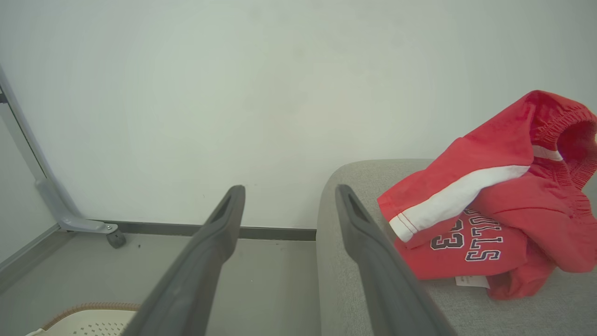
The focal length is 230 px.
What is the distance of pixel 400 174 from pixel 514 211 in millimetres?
255

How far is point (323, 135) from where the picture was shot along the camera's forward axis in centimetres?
58.3

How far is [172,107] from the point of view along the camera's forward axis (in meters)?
0.57

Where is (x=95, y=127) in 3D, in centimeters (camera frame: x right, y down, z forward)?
(-57.0, -16.5, 61.3)

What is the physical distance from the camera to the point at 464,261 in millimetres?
206

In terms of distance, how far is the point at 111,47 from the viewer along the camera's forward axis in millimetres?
511

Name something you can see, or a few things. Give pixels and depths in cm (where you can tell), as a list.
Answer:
- clothing (503,205): 19.4 cm
- seat (354,186)

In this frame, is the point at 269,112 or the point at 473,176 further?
the point at 269,112

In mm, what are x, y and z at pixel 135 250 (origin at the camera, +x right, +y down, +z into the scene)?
(-538, 210, 732)

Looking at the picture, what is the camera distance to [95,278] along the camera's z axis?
25.02 inches

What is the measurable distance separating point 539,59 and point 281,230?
0.78 m

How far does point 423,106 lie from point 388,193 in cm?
35.5

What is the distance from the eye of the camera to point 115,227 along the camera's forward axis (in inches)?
28.99

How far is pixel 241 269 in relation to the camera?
672 mm

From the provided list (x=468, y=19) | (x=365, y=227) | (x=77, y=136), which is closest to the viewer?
(x=365, y=227)

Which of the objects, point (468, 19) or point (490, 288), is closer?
point (490, 288)

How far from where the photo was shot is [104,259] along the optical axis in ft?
2.28

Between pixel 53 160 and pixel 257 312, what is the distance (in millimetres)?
785
